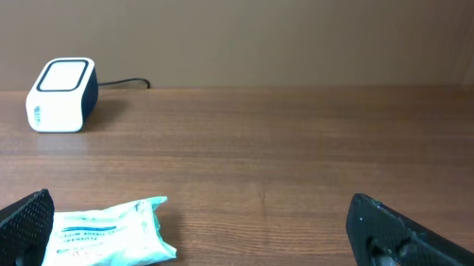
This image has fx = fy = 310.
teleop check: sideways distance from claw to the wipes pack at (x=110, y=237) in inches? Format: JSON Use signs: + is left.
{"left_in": 3.2}
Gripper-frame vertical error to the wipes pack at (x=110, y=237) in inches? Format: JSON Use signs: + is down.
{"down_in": 6.2}
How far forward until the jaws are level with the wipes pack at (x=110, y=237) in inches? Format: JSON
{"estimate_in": 4.8}
